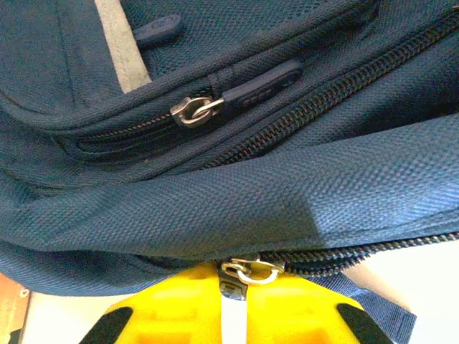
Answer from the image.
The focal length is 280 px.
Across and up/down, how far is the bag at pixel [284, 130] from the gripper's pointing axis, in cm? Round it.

2 cm right; 4 cm up

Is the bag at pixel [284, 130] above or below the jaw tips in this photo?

above

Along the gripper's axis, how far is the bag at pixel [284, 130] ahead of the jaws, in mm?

about 32 mm

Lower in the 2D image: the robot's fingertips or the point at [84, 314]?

the point at [84, 314]

